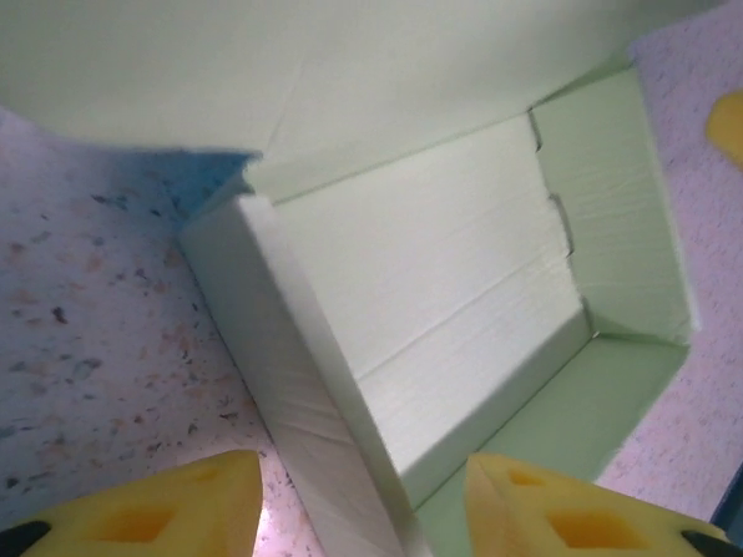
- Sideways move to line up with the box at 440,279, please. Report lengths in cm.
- 2.5 centimeters to the right
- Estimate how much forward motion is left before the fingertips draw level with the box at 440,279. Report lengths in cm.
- 7.8 centimeters
